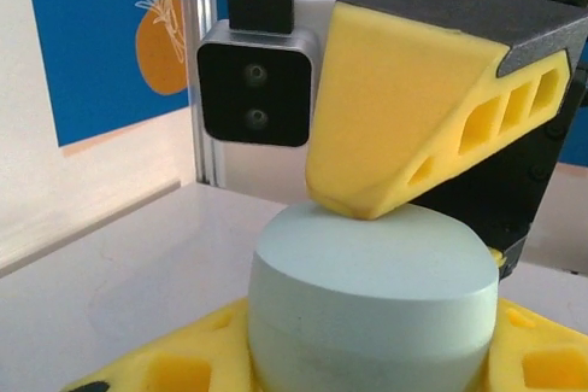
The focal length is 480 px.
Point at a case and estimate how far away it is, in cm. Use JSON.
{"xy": [370, 322], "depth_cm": 6.0}
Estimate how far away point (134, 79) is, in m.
0.727
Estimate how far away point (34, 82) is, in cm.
58.5
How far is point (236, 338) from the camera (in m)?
0.073
